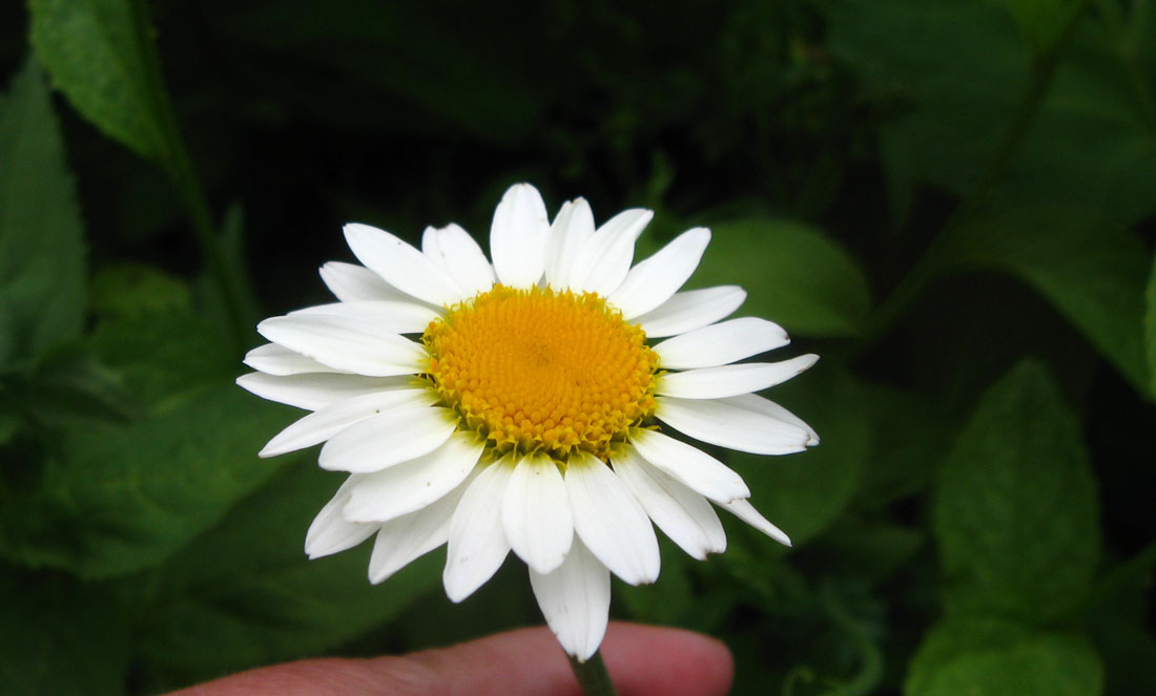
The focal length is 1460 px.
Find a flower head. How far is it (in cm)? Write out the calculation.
Pixel: (529, 405)
Opposite edges: (242, 378), (810, 428)
Apparent span = sqrt((810 - 242)**2 + (428 - 378)**2) = 570 px
Actual span ~ 5.7 cm
Depth = focal length * actual span / apparent span = 1460 * 5.7 / 570 = 14.6 cm
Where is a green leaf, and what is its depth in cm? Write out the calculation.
Pixel: (1018, 503)
Opposite edges: (1012, 614), (1026, 362)
Apparent span = sqrt((1026 - 1012)**2 + (614 - 362)**2) = 252 px
Actual span ~ 3.3 cm
Depth = focal length * actual span / apparent span = 1460 * 3.3 / 252 = 19.1 cm
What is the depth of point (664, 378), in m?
0.151
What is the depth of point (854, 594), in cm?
19.8
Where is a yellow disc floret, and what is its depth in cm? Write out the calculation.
Pixel: (542, 371)
Opposite edges: (422, 340), (654, 394)
Apparent span = sqrt((654 - 422)**2 + (394 - 340)**2) = 238 px
Actual span ~ 2.4 cm
Depth = focal length * actual span / apparent span = 1460 * 2.4 / 238 = 14.7 cm
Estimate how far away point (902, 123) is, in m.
0.225
